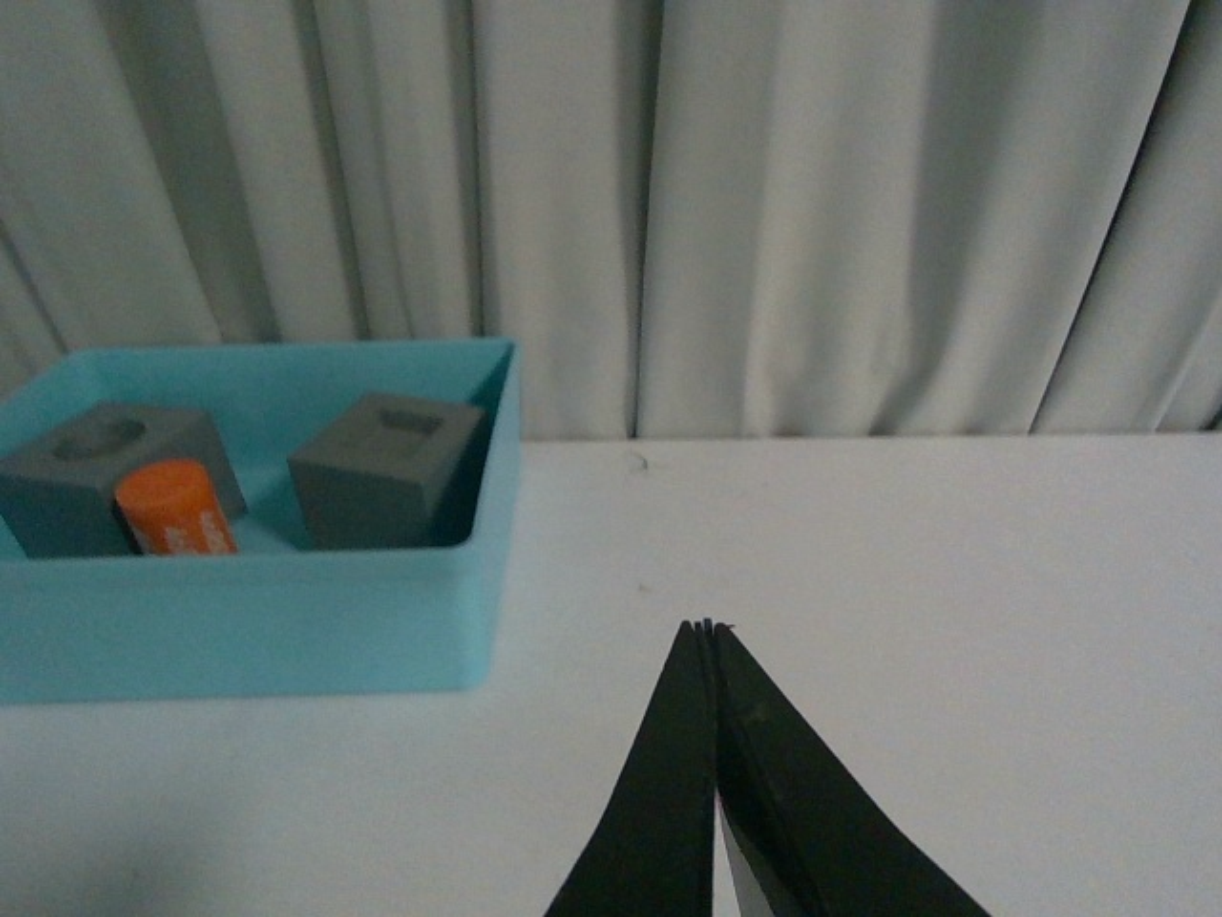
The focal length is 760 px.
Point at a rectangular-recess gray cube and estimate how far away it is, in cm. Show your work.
Location: (371, 478)
Endpoints: (291, 471), (455, 471)
Span in the image = 455 − 291 = 164 px
Physical span ≈ 9.6 cm
Depth = focal length × physical span / span in the image = 760 × 9.6 / 164 = 44.5 cm
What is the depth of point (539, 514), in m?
0.539
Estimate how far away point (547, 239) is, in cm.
51.7
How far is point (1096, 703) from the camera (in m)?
0.399
